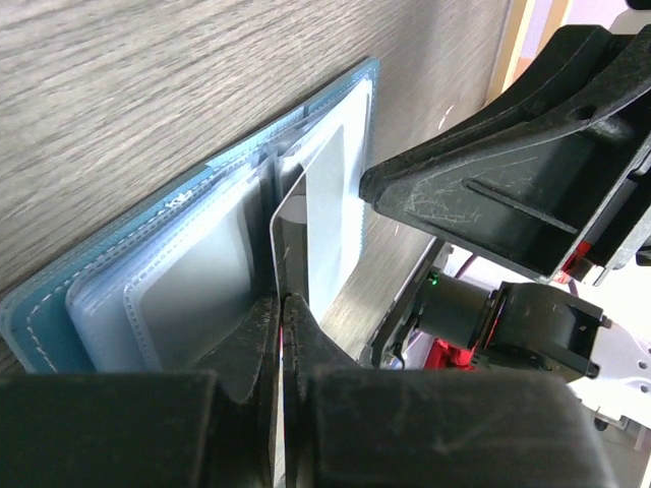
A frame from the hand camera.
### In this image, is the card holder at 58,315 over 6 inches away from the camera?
No.

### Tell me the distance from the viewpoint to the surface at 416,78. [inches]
Maybe 9.3 inches.

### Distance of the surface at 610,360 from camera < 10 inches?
No.

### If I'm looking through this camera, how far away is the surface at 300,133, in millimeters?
I'd say 135 millimeters.

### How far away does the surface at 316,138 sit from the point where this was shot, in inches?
The depth is 5.6 inches.

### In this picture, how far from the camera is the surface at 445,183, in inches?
Roughly 6.7 inches.

